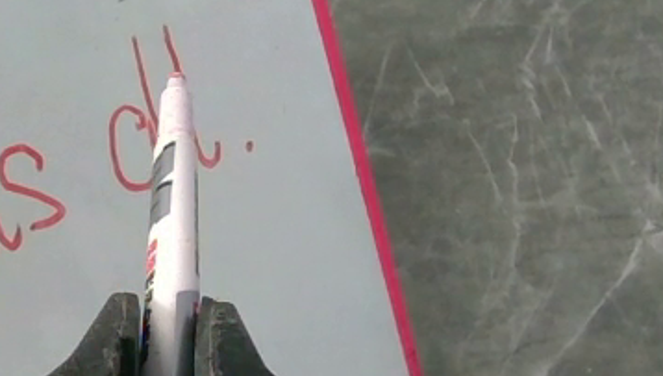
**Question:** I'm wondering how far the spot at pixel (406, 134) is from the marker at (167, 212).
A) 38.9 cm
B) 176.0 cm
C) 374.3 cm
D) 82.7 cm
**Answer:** A)

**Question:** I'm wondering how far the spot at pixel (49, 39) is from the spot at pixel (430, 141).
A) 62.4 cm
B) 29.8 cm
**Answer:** B)

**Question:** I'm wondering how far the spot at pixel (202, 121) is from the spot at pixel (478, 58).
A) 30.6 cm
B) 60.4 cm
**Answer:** A)

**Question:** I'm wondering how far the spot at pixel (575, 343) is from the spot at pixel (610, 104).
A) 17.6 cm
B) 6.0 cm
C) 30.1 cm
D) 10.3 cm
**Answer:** A)

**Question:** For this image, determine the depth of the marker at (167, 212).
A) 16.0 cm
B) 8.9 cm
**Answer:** A)

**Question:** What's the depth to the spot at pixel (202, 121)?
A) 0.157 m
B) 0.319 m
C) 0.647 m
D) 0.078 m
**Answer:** B)

